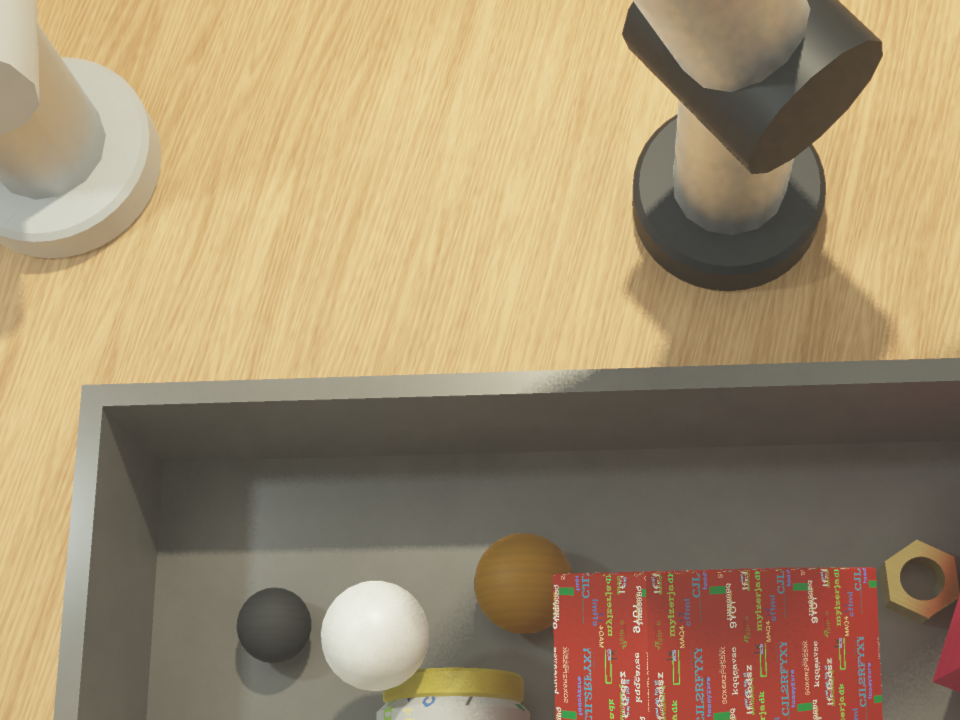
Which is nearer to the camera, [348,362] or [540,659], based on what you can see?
[540,659]

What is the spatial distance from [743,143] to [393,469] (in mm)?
305

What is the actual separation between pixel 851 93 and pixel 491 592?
32.9cm

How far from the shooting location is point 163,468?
3.070 ft

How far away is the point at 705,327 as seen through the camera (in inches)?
36.93

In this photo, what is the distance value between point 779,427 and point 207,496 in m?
0.34

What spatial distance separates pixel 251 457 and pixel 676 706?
370 mm

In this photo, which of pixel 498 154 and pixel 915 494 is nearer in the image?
pixel 915 494

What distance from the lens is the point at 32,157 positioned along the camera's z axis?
0.92 metres

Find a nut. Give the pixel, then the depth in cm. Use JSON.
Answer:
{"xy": [932, 562], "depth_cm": 86.2}

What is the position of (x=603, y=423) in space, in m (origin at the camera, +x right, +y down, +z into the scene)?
(0.070, 0.036, 0.862)

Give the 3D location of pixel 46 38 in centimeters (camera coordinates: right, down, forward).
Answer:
(-25.4, -18.8, 89.1)

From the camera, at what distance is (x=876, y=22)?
0.99 m

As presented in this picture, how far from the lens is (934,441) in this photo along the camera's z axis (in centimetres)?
89.9

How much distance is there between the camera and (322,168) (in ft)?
3.27

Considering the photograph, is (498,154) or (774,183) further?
(498,154)

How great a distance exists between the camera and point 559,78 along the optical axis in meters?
1.00

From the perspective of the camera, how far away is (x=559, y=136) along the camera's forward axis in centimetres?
98.9
